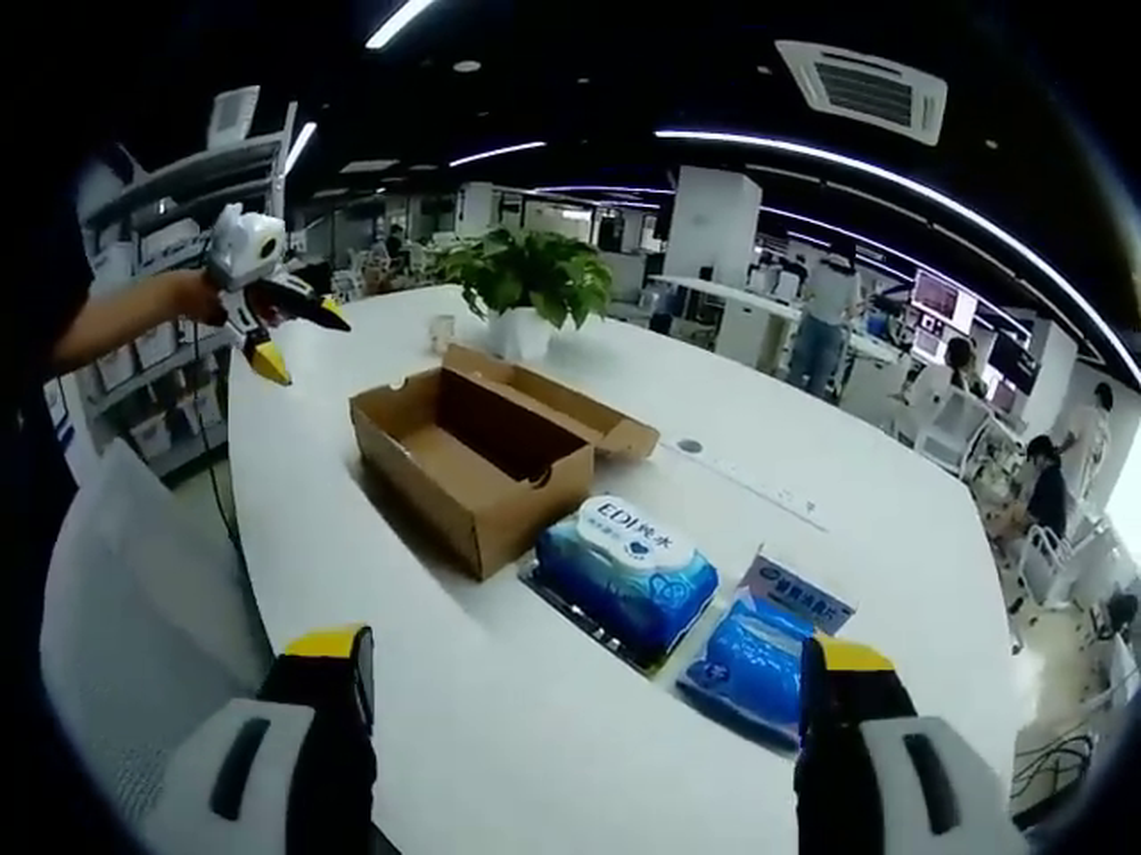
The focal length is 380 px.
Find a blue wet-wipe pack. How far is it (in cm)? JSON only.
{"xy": [644, 583], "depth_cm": 27.6}
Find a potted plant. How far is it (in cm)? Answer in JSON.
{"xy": [525, 280], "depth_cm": 67.5}
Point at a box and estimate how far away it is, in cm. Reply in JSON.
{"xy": [482, 440], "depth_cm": 49.7}
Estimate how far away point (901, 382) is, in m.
2.044
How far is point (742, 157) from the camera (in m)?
3.503
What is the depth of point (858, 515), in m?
0.478
